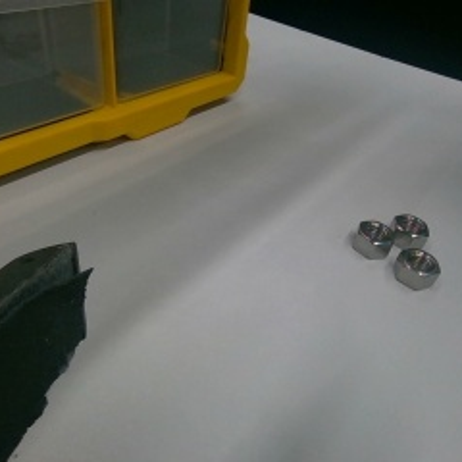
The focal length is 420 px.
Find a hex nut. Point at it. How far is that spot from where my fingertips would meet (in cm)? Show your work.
Where the fingertips would meet: at (283, 258), depth ≈ 11.4 cm
Hex nut: at (410, 230), depth ≈ 24.8 cm
Forward = object depth - fingertip depth = 24.8 - 11.4 = 13.4 cm
Right of the fingertips ≈ 8.7 cm
Down from the fingertips ≈ -0.8 cm
Straight-line distance = sqrt(forward^2 + right^2 + down^2) = sqrt(13.4^2 + 8.7^2 + (-0.8)^2) = 16.0 cm
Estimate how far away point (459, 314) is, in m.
0.221
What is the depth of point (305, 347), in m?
0.192
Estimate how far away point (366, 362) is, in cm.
19.0
